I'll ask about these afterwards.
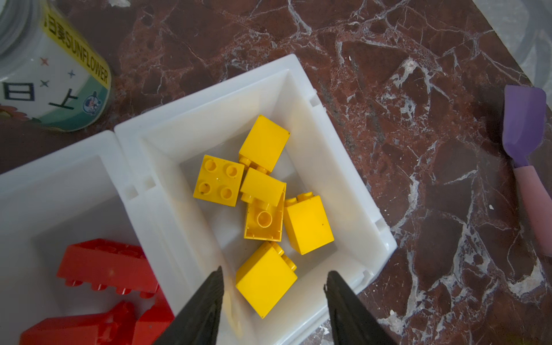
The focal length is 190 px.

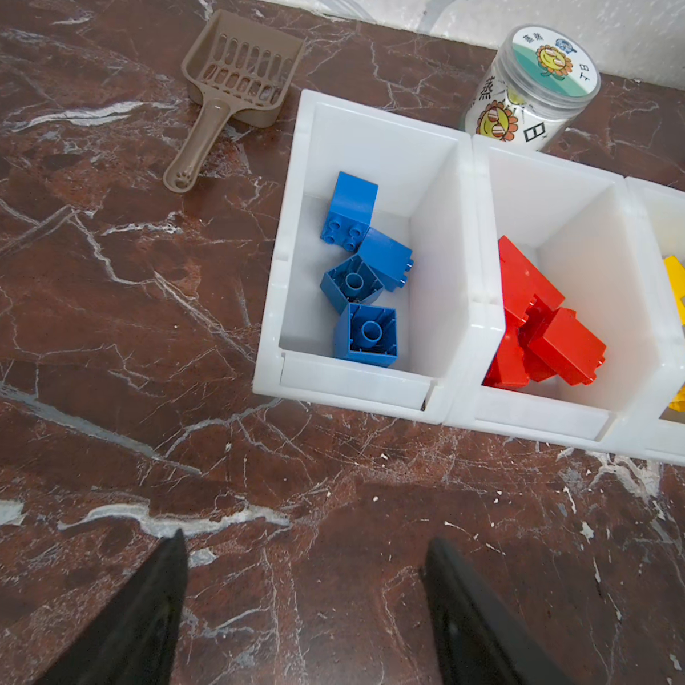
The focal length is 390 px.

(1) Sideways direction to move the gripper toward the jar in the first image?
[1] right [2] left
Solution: [2]
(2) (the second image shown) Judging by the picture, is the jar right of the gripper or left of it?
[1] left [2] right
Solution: [2]
